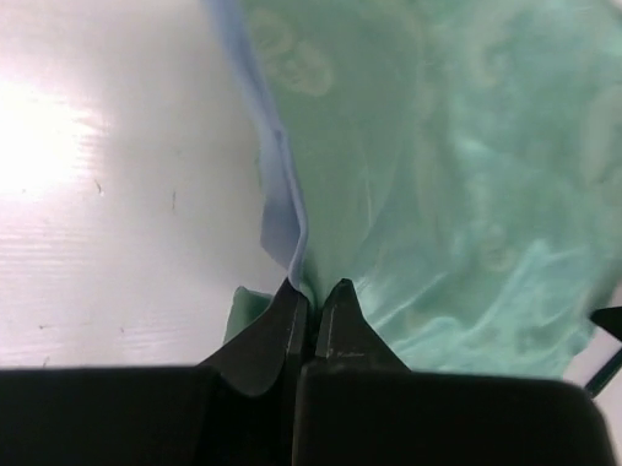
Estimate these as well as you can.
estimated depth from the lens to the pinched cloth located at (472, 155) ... 37.4 cm
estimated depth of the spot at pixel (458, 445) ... 3.1 cm
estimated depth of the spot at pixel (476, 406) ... 3.2 cm
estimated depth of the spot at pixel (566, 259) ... 44.0 cm
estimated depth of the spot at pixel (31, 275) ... 29.9 cm
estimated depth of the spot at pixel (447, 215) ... 37.4 cm
